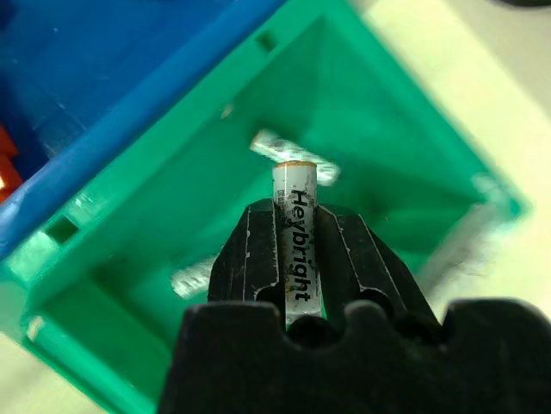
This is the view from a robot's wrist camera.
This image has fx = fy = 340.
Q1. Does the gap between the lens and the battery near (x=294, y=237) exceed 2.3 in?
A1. Yep.

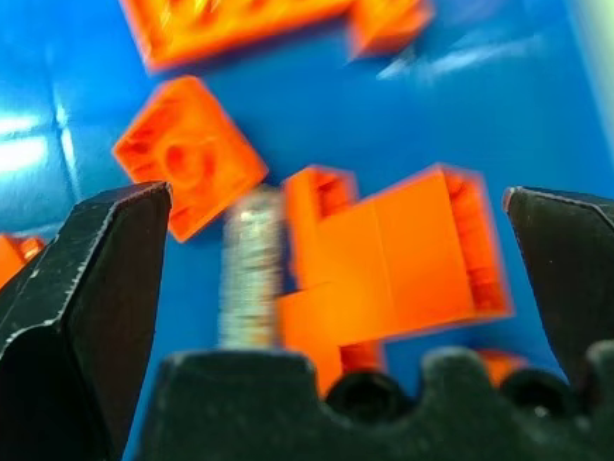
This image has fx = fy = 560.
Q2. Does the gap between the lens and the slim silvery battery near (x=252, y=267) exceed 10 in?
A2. Nope.

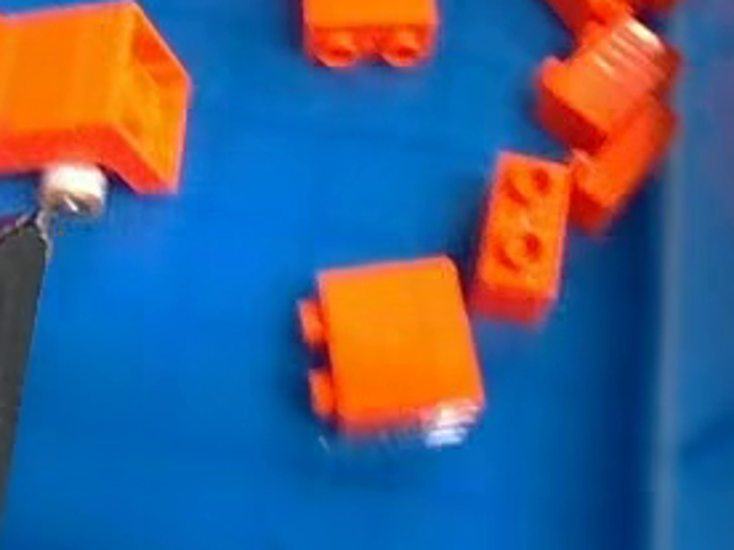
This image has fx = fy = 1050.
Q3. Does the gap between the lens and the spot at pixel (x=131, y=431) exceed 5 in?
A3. Yep.

